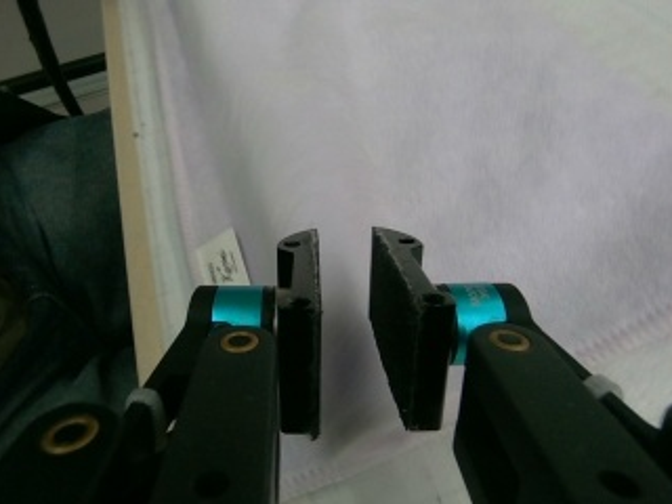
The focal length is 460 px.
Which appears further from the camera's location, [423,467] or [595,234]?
[595,234]

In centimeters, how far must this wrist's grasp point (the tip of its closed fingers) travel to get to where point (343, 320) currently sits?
5.4

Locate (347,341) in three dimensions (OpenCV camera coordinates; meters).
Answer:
(0.004, 0.031, 0.159)

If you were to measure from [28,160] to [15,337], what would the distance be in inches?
6.07

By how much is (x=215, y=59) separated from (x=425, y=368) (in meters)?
0.227

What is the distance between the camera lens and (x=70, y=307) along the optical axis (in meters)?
0.326

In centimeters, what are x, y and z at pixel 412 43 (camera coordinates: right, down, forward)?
(4.0, -11.1, 24.6)

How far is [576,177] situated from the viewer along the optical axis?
0.191m

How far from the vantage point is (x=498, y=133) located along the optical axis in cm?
20.7

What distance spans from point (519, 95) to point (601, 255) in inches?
3.44

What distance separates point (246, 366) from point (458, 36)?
238mm

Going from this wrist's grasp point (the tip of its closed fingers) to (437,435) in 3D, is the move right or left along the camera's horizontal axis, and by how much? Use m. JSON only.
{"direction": "right", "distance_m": 0.032}

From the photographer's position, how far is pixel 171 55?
0.263 m

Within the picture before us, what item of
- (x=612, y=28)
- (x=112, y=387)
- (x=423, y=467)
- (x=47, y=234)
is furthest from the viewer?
(x=47, y=234)

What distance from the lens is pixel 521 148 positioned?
0.659ft

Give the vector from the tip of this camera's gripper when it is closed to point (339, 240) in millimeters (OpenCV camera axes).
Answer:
(2, -11, 68)

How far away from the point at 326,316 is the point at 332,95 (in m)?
0.118

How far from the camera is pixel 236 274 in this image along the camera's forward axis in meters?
0.177

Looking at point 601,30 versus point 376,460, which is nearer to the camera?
point 376,460

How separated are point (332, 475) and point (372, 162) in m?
0.126

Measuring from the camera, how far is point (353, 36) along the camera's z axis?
0.253m

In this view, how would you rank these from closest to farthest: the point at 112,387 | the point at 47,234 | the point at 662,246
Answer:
the point at 662,246 → the point at 112,387 → the point at 47,234

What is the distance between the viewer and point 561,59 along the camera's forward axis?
229mm

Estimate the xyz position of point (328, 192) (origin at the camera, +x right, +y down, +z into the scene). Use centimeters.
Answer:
(-0.3, -2.5, 19.2)

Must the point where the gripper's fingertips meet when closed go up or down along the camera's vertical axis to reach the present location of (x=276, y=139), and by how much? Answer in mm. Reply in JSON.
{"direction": "up", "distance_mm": 58}

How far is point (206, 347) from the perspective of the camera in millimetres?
65
